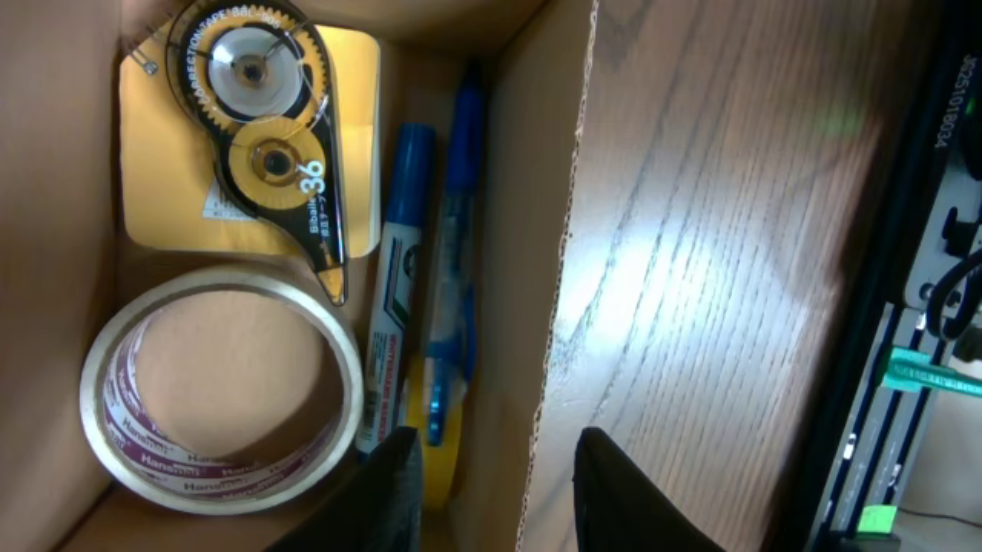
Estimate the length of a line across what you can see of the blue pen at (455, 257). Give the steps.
Physical span ~ 13.0 cm
Endpoints: (447, 414), (465, 75)
Span in the image = sqrt((465 - 447)**2 + (414 - 75)**2) = 339 px
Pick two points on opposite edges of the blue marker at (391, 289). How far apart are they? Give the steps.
Physical span ~ 1.4 cm
Endpoints: (376, 287), (412, 292)
Span in the image = sqrt((412 - 376)**2 + (292 - 287)**2) = 36 px
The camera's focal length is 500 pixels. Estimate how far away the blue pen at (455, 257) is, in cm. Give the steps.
Depth = focal length * physical span / span in the image = 500 * 13.0 / 339 = 19.2 cm
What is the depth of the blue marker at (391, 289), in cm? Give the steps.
Depth = focal length * physical span / span in the image = 500 * 1.4 / 36 = 19.4 cm
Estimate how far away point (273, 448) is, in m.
0.20
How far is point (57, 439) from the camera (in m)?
0.15
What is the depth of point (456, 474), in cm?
19.0
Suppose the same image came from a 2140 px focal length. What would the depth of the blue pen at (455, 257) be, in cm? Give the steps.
Depth = focal length * physical span / span in the image = 2140 * 13.0 / 339 = 82.1 cm
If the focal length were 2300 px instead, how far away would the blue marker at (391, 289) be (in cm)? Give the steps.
Depth = focal length * physical span / span in the image = 2300 * 1.4 / 36 = 89.4 cm
